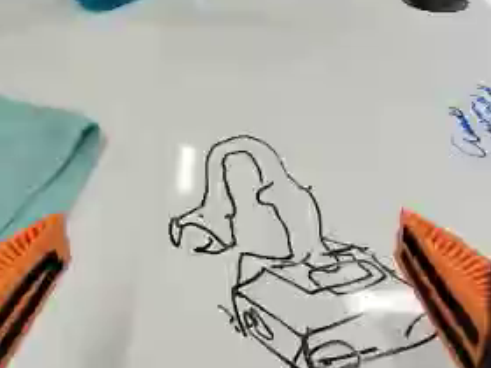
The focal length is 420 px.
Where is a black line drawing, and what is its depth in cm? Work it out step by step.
Pixel: (298, 277)
Opposite edges: (204, 189), (375, 360)
Apparent size = sqrt((375 - 204)^2 + (360 - 189)^2) = 242 px
Physical size: about 15.4 cm
Distance from the camera = focal length * physical size / apparent size = 420 * 15.4 / 242 = 26.7 cm
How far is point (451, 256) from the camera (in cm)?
14.3
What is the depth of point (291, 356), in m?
0.23
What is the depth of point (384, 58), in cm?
46.5
